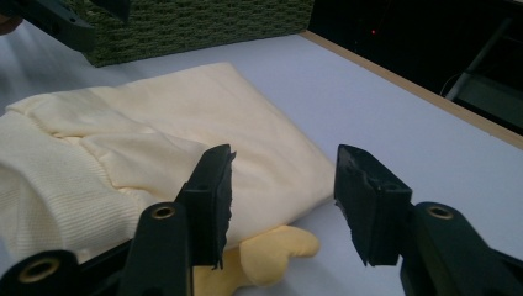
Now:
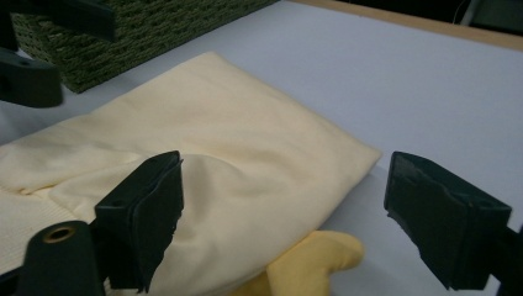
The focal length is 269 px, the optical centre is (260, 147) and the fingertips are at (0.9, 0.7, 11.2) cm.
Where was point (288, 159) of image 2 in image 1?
[275, 165]
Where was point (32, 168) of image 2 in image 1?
[68, 118]
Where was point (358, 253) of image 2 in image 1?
[314, 246]
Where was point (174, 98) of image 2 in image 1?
[190, 92]
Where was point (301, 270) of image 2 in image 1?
[268, 249]
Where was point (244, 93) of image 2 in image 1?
[250, 103]
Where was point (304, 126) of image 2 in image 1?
[293, 142]
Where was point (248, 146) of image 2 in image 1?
[244, 147]
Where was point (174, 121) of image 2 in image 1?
[185, 112]
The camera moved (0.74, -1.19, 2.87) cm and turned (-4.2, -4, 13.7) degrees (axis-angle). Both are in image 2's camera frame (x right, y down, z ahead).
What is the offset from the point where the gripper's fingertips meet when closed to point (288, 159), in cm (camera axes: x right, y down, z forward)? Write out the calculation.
In image 1: (275, 165)
Lens distortion: small
With the camera's turn undone = (275, 165) rotated by (4.2, 4, -13.7) degrees = (295, 139)
Shift in y = 139 − 159 = -20 px
Pixels from centre = 139 − 147 = -8 px
Depth = (focal length × move down − pixels from centre × move ahead) ÷ shift = (269 × (-1.19) − (-8) × 2.87) ÷ (-20) = (-320.11 − (-22.96)) ÷ (-20) = -297.15 ÷ (-20) = 14.9 cm
Right of the camera = (x − centre x) × depth ÷ focal length = (288 − 260) × 14.9 ÷ 269 = 1.6 cm
Down from the camera = (y − centre y) × depth ÷ focal length = (159 − 147) × 14.9 ÷ 269 = 0.7 cm
From the fingertips = (right, down, depth) − fingertips = (1.6, 0.7, 14.9) − (0.9, 0.7, 11.2) = (0.7, 0.0, 3.7) cm
If I closed now, would that point be between the fingertips? no
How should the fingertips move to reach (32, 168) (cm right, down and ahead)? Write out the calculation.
In image 1: (68, 118)
Lens distortion: small
With the camera's turn undone = (68, 118) rotated by (4.2, 4, -13.7) degrees = (91, 142)
Shift in x = 91 − 32 = 59 px
Pixels from centre = 91 − 260 = -169 px
Depth = (focal length × move right − pixels from centre × move ahead) ÷ shift = (269 × 0.74 − (-169) × 2.87) ÷ 59 = (199.06 − (-485.03)) ÷ 59 = 684.09 ÷ 59 = 11.6 cm
Right of the camera = (x − centre x) × depth ÷ focal length = (32 − 260) × 11.6 ÷ 269 = -9.8 cm
Down from the camera = (y − centre y) × depth ÷ focal length = (168 − 147) × 11.6 ÷ 269 = 0.9 cm
From the fingertips = (right, down, depth) − fingertips = (-9.8, 0.9, 11.6) − (0.9, 0.7, 11.2) = (-10.7, 0.2, 0.4) cm
If I closed now, would that point be between the fingertips? no
